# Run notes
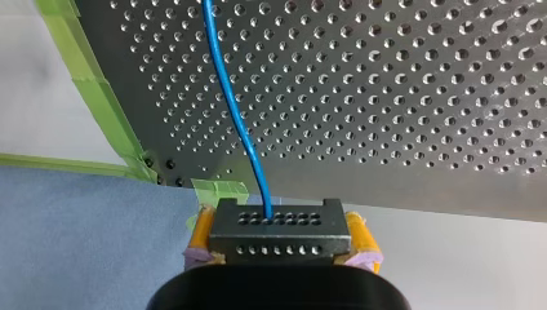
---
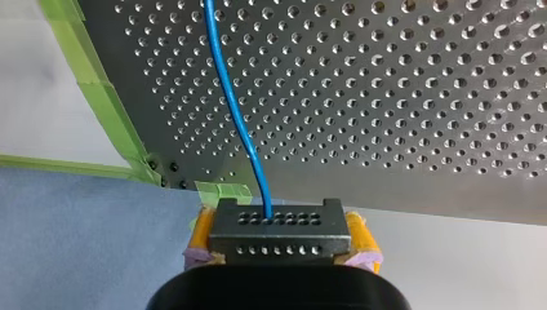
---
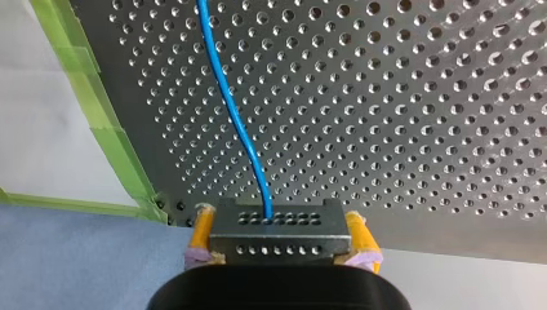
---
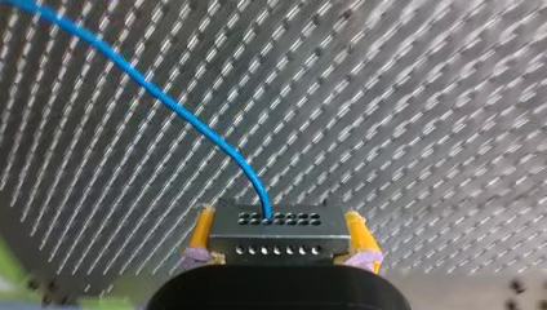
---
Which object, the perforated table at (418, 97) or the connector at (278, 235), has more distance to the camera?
The perforated table.
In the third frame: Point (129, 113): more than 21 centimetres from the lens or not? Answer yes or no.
Yes.
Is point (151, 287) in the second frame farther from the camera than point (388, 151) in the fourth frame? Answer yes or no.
Yes.
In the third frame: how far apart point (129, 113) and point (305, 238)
32.2 centimetres.
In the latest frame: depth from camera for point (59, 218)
38.4 centimetres.
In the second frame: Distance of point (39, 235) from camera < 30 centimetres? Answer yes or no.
No.
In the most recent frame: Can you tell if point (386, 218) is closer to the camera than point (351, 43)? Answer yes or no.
No.
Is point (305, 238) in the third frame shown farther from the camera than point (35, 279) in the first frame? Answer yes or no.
No.
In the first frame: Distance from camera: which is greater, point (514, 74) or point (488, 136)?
Point (488, 136).
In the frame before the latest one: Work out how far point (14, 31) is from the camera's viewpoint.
35.5 centimetres.
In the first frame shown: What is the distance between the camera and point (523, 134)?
30.8 centimetres.
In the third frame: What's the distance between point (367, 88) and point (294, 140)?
8.5 centimetres.
